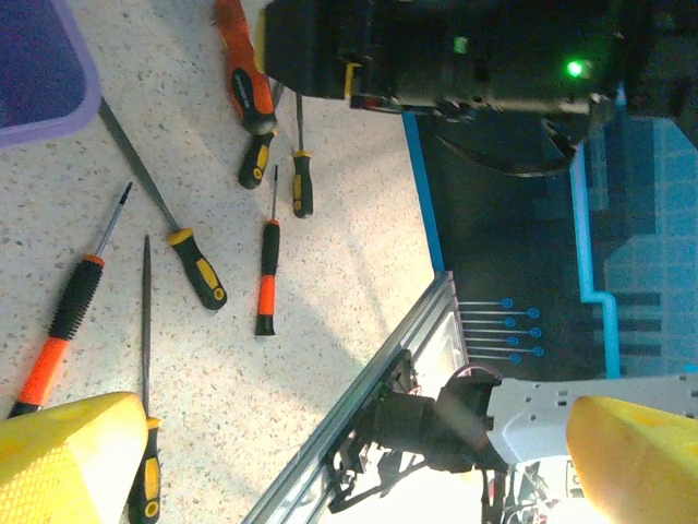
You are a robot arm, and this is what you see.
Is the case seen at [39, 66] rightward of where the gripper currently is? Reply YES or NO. NO
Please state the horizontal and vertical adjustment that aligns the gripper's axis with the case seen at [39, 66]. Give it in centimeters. 13 centimeters left, 7 centimeters up
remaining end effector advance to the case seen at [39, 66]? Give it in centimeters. 12 centimeters
